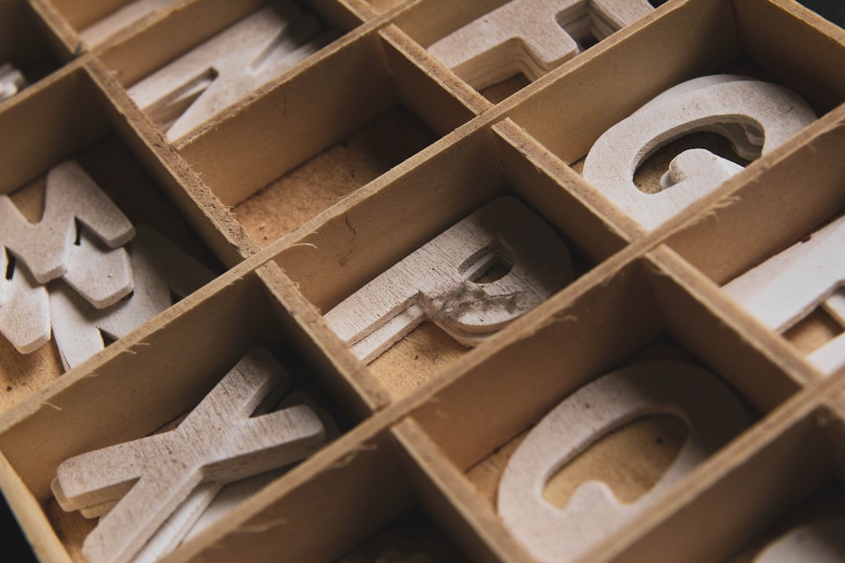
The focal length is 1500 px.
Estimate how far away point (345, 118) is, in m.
0.263
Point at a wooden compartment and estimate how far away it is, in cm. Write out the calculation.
Pixel: (432, 213)
Edge pixels: (300, 291), (553, 182)
Size in pixels = sqrt((553 - 300)**2 + (291 - 182)**2) = 275 px
Actual size ~ 4.3 cm
Depth = focal length * actual size / size in pixels = 1500 * 4.3 / 275 = 23.5 cm
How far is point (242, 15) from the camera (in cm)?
28.5
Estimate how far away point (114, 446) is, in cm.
22.8
